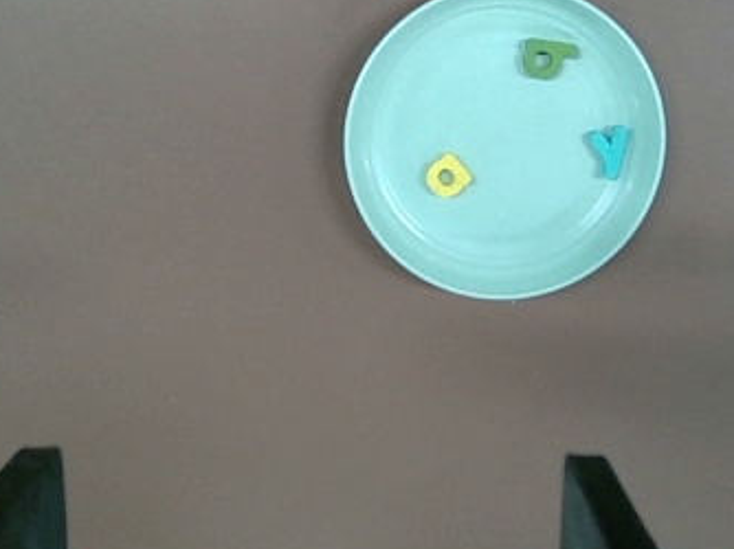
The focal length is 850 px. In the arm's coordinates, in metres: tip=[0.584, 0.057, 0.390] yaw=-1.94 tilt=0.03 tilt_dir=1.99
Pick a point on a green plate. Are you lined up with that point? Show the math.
Green plate: pixel (405, 194)
Going straight down, the gripper lands at: (365, 177)
Error right in the image ≈ 0.025 m
Error up in the image ≈ -0.013 m
Image right, in the arm's axes = (cos(yaw), sin(yaw)) = (cos(-1.94), sin(-1.94)) = (-0.361, -0.933)
Image up, in the arm's axes = (-sin(yaw), cos(yaw)) = (0.933, -0.361)
Move = error right · image right + error up · image up = 0.025 · (-0.361, -0.933) + (-0.013) · (0.933, -0.361) = (-0.021, -0.019) m
New position = tip + move = (0.584, 0.057) + (-0.021, -0.019) = (0.563, 0.038) m
Distance to move = √((-0.021)² + (-0.019)²) = 0.028 m
Lined up (within 0.02 m)? 0.028 ≥ 0.02, so no
